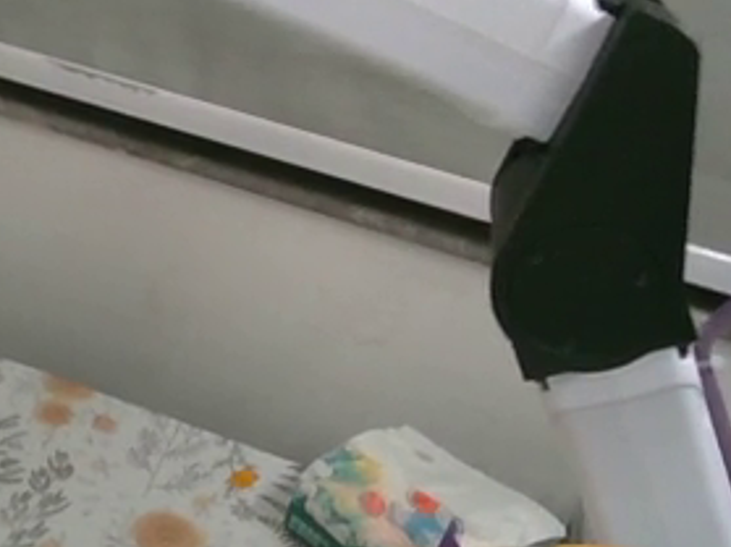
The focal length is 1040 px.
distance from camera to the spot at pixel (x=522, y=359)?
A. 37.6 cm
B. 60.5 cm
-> A. 37.6 cm
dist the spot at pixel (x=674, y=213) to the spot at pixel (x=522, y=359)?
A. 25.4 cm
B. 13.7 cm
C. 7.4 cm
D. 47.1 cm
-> C. 7.4 cm
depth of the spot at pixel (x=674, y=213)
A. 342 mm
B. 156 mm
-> A. 342 mm
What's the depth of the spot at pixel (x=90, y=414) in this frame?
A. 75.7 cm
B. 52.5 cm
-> A. 75.7 cm
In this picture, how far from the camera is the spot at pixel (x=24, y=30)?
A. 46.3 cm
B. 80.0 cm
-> B. 80.0 cm
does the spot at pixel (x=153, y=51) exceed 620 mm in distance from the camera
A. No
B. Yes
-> B. Yes
